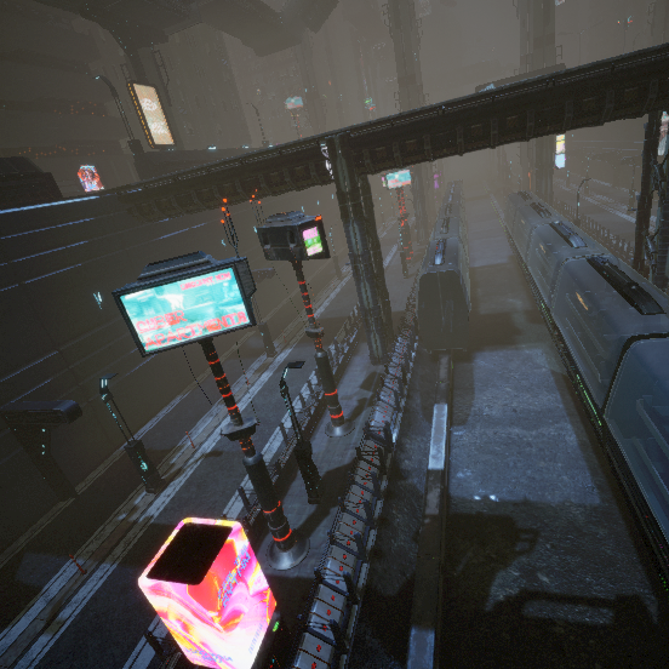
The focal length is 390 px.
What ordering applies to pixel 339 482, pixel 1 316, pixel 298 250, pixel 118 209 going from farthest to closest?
pixel 118 209 > pixel 1 316 > pixel 339 482 > pixel 298 250

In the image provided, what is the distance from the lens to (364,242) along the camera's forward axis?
19684mm

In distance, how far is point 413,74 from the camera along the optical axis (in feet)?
161

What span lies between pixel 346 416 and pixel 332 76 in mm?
78709

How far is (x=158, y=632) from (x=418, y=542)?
26.3ft

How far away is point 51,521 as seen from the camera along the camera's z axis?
53.8 ft

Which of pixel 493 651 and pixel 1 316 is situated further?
pixel 1 316

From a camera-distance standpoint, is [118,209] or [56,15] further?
[56,15]

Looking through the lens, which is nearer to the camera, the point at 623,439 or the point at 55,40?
the point at 623,439

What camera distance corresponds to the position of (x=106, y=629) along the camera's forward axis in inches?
448

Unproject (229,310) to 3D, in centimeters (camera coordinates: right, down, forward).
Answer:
(-235, -51, 887)

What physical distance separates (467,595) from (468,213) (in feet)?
220

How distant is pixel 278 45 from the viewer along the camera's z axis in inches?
1972

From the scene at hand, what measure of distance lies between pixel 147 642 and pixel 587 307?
17493mm

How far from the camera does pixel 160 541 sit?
553 inches

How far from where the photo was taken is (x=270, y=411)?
20513mm

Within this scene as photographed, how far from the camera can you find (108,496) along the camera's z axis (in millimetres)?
17072

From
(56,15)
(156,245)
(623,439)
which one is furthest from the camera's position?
(56,15)

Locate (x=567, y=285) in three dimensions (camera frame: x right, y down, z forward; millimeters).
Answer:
(10939, -2265, 17852)

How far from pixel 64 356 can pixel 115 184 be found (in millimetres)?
22562

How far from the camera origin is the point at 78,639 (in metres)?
11.3

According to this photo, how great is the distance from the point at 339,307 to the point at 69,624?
2595 centimetres

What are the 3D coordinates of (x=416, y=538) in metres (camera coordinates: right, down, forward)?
(2.79, 6.95, 12.82)
